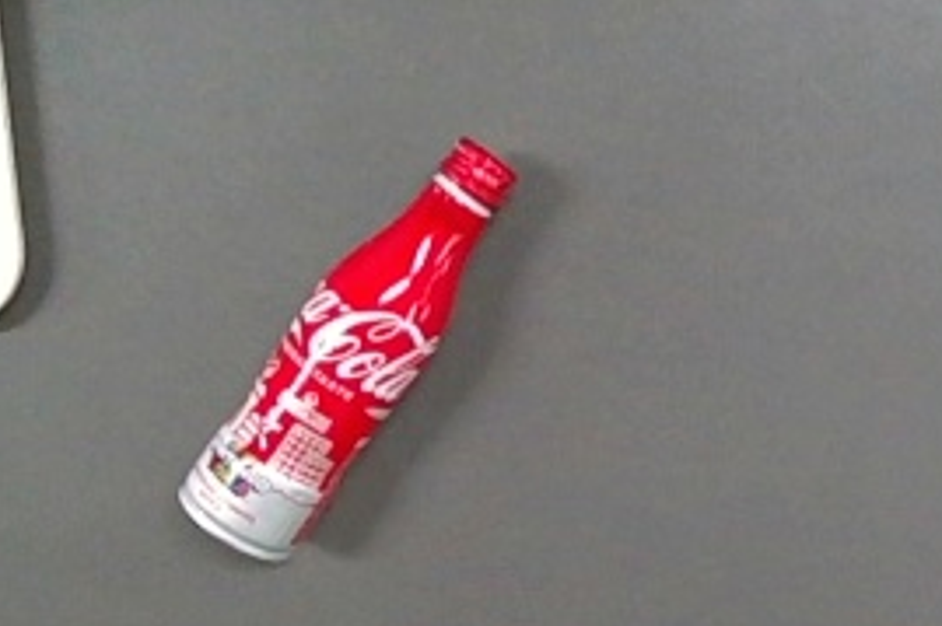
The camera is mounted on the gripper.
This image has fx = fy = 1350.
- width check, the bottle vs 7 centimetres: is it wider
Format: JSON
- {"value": false}
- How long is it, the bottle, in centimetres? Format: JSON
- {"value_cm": 18.9}
